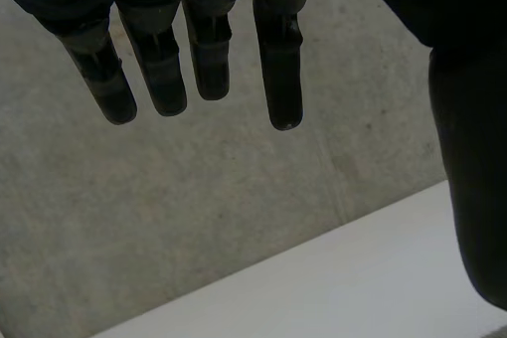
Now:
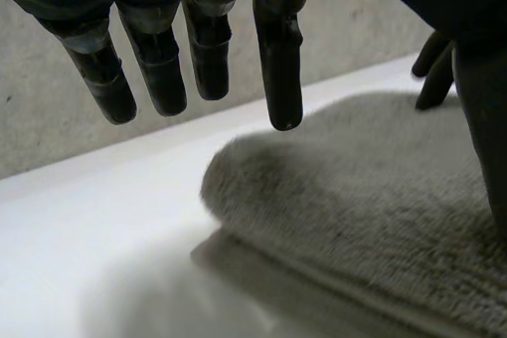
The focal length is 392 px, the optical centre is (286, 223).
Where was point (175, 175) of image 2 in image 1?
[396, 286]
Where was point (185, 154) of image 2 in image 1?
[387, 260]
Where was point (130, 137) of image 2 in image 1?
[309, 238]
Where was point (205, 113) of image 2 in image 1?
[371, 210]
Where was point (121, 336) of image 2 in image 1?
out of view
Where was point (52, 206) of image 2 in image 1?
[290, 317]
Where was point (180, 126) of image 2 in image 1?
[352, 224]
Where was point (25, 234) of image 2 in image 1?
out of view
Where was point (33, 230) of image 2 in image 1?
out of view
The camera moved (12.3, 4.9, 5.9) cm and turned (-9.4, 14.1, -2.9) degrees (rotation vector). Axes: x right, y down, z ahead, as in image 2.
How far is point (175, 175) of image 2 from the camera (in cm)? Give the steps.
Same point in image 1: (396, 286)
Lens distortion: small
With the camera's turn undone = (396, 286) rotated by (9.4, -14.1, 2.9) degrees = (294, 223)
Shift in x = 294 - 175 = 119 px
Pixels from centre = 294 - 286 = 8 px
Depth = (focal length * move right - pixels from centre * move ahead) / shift = (392 * 12.3 - 8 * 5.9) / 119 = (4821.6 - 47.2) / 119 = 4774.4 / 119 = 40.1 cm
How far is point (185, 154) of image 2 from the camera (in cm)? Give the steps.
Same point in image 1: (387, 260)
Lens distortion: small
With the camera's turn undone = (387, 260) rotated by (9.4, -14.1, 2.9) degrees = (288, 198)
Shift in x = 288 - 185 = 103 px
Pixels from centre = 288 - 286 = 2 px
Depth = (focal length * move right - pixels from centre * move ahead) / shift = (392 * 12.3 - 2 * 5.9) / 103 = (4821.6 - 11.8) / 103 = 4809.8 / 103 = 46.7 cm
